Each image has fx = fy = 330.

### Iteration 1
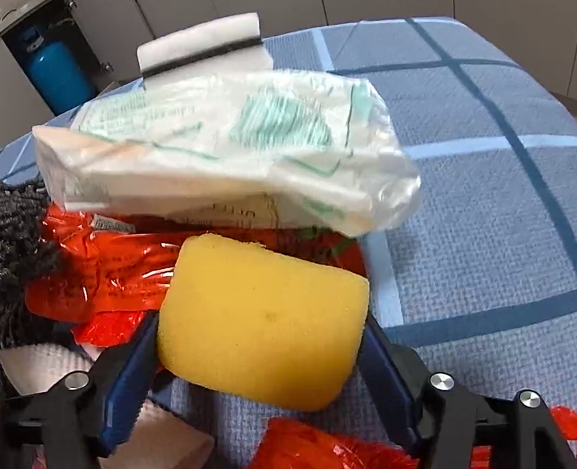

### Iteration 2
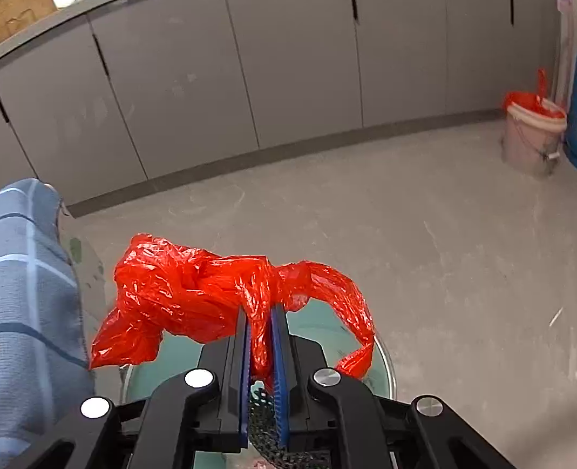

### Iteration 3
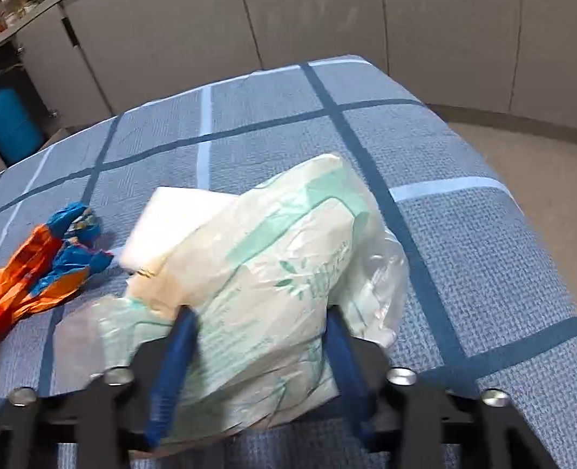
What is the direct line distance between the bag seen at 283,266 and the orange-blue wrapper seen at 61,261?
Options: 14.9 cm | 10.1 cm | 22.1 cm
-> 14.9 cm
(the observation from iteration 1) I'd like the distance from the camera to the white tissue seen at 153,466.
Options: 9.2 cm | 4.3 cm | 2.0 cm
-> 9.2 cm
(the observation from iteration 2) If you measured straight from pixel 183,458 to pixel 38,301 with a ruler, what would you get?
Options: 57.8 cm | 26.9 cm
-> 26.9 cm
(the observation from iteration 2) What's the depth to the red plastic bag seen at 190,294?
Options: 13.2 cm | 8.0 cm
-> 13.2 cm
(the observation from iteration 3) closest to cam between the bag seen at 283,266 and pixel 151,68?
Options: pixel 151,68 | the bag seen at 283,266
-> the bag seen at 283,266
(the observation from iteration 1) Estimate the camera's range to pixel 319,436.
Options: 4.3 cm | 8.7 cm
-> 8.7 cm
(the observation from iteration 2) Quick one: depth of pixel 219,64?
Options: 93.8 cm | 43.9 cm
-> 93.8 cm
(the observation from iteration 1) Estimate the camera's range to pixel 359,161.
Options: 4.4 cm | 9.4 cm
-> 9.4 cm
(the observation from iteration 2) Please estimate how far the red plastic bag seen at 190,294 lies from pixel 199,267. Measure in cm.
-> 1.3 cm
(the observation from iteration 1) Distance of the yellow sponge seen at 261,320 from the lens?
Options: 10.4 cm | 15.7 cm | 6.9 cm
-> 10.4 cm
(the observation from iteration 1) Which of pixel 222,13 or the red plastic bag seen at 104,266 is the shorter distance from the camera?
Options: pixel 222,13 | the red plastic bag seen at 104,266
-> the red plastic bag seen at 104,266
